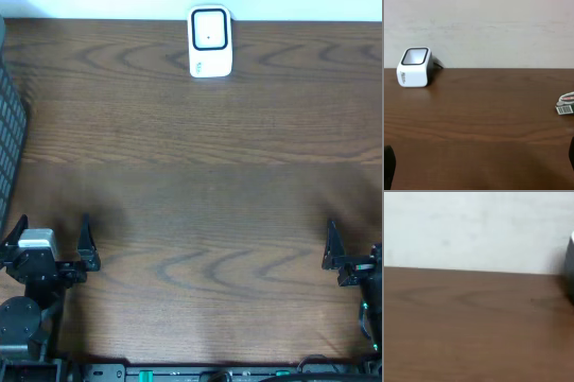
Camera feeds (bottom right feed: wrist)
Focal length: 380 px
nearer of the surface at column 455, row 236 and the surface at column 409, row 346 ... The surface at column 409, row 346
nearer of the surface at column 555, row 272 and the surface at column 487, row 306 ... The surface at column 487, row 306
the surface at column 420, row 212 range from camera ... 57.7 centimetres
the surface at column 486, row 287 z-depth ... 57.9 centimetres
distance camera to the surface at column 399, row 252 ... 59.9 centimetres
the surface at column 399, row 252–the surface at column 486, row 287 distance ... 14.8 centimetres
